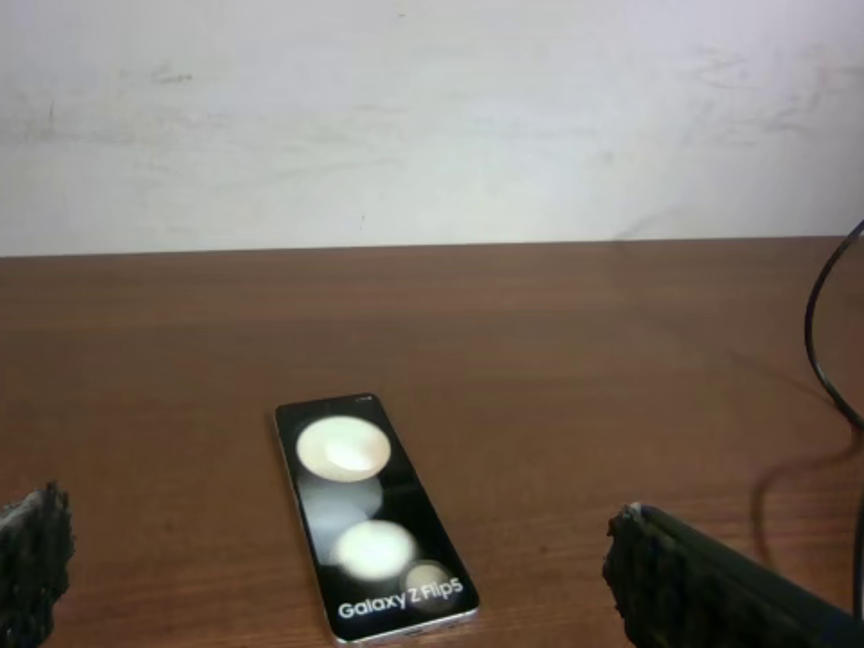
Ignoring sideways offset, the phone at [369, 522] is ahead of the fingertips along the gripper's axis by 0.159 metres.
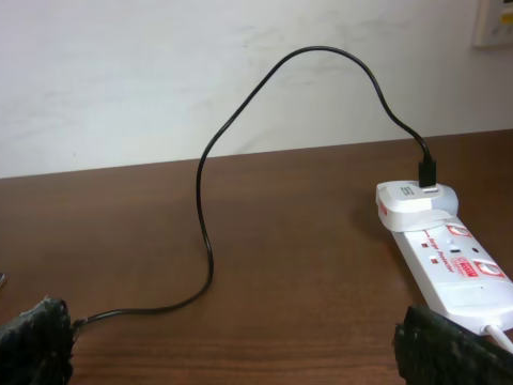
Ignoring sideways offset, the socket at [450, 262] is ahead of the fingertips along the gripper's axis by 0.171 metres.
